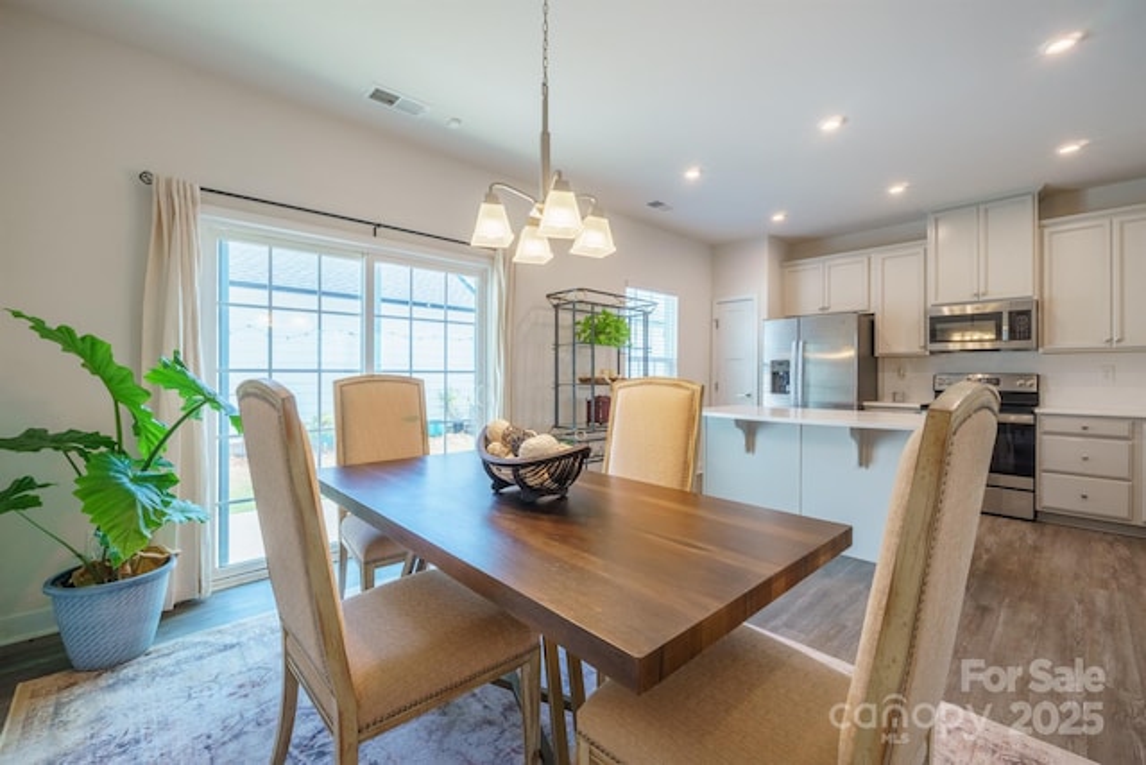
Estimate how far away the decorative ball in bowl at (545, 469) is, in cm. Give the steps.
Endpoints: (476, 441), (588, 458)
Real span: about 33.6 cm
Span in pixels = sqrt((588 - 476)^2 + (458 - 441)^2) = 113 px
Focal length: about 490 px
Distance from the camera = focal length * real span / span in pixels = 490 * 33.6 / 113 = 145.7 cm
